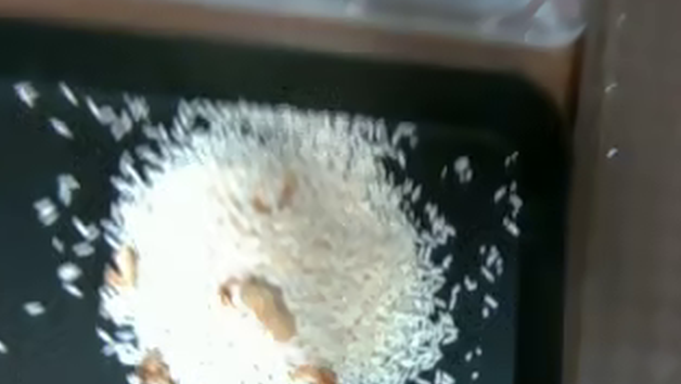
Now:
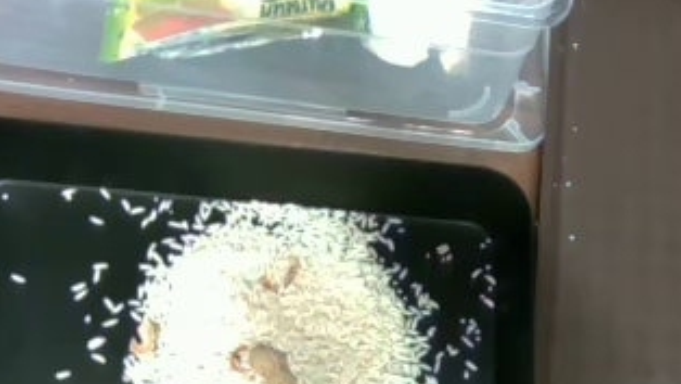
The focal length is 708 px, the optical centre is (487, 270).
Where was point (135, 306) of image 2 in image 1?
[112, 232]
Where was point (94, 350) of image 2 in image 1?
[67, 280]
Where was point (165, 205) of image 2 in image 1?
[138, 106]
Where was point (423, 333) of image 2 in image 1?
[438, 263]
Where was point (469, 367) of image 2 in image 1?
[489, 304]
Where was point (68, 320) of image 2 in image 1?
[34, 245]
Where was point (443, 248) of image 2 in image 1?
[462, 163]
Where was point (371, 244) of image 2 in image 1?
[379, 158]
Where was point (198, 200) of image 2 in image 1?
[176, 100]
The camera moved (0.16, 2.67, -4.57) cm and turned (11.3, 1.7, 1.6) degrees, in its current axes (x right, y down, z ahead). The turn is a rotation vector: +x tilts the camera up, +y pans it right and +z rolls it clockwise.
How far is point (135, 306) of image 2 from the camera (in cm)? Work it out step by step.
Same point in image 1: (112, 232)
Lens distortion: small
Corrected for the turn = (112, 232) rotated by (-11.3, -1.7, -1.6) degrees = (82, 384)
Shift in y = 384 - 306 = 78 px
Pixels from centre = 384 - 270 = 114 px
Depth = (focal length * move down - pixels from centre * move ahead) / shift = (708 * 2.67 - 114 * (-4.57)) / 78 = (1890.36 - (-520.98)) / 78 = 2411.34 / 78 = 30.9 cm
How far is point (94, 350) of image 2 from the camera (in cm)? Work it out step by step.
Same point in image 1: (67, 280)
Lens distortion: small
Corrected for the turn = (67, 280) rotated by (-11.3, -1.7, -1.6) degrees = (30, 436)
Shift in y = 436 - 350 = 86 px
Pixels from centre = 436 - 270 = 166 px
Depth = (focal length * move down - pixels from centre * move ahead) / shift = (708 * 2.67 - 166 * (-4.57)) / 86 = (1890.36 - (-758.62)) / 86 = 2648.98 / 86 = 30.8 cm
